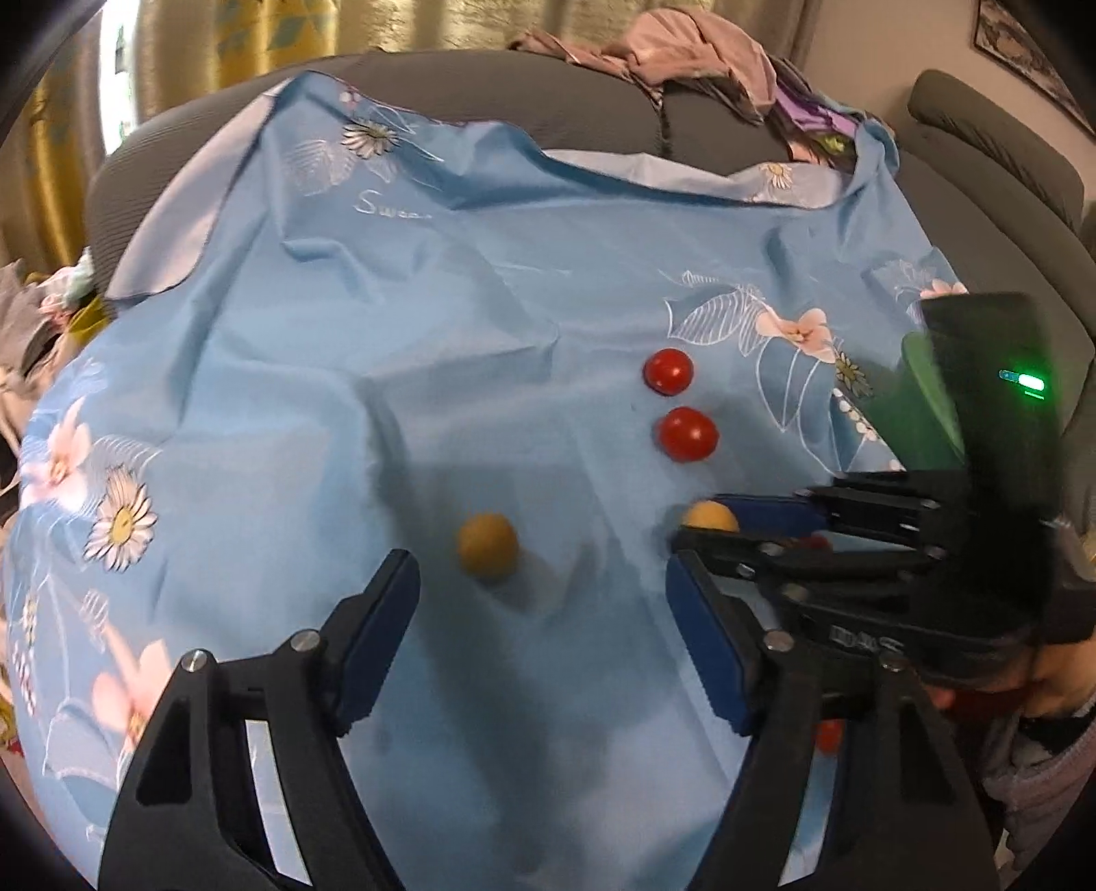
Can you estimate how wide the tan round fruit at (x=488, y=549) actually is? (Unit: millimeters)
It measures about 24 mm.
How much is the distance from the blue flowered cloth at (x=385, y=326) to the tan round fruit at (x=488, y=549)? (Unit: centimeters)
Roughly 14.6 cm in a straight line.
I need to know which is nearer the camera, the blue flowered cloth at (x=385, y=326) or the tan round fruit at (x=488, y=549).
The tan round fruit is closer.
